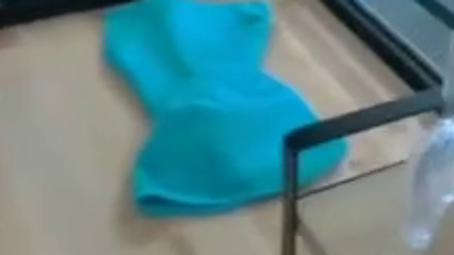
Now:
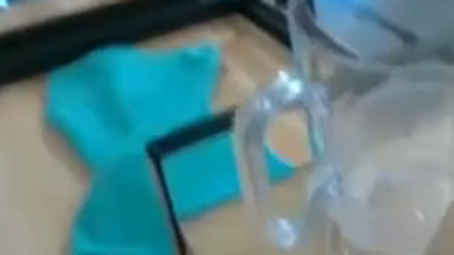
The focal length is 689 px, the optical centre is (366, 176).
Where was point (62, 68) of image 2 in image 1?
[120, 6]
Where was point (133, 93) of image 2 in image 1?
[191, 43]
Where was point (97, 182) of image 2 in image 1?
[159, 126]
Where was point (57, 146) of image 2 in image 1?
[116, 82]
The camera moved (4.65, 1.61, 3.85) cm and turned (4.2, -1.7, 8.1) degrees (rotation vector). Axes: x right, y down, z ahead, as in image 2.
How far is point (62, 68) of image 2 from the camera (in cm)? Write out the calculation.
Same point in image 1: (120, 6)
Lens distortion: small
With the camera's turn undone = (120, 6) rotated by (-4.2, 1.7, -8.1) degrees = (128, 94)
Shift in x = 128 − 62 = 66 px
Pixels from centre = 128 − 366 = -238 px
Depth = (focal length × move right − pixels from centre × move ahead) / shift = (689 × 4.65 − (-238) × 3.85) / 66 = (3203.85 − (-916.3)) / 66 = 4120.15 / 66 = 62.4 cm
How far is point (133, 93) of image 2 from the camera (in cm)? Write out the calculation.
Same point in image 1: (191, 43)
Lens distortion: small
With the camera's turn undone = (191, 43) rotated by (-4.2, 1.7, -8.1) degrees = (201, 119)
Shift in x = 201 − 133 = 68 px
Pixels from centre = 201 − 366 = -165 px
Depth = (focal length × move right − pixels from centre × move ahead) / shift = (689 × 4.65 − (-165) × 3.85) / 68 = (3203.85 − (-635.25)) / 68 = 3839.1 / 68 = 56.5 cm
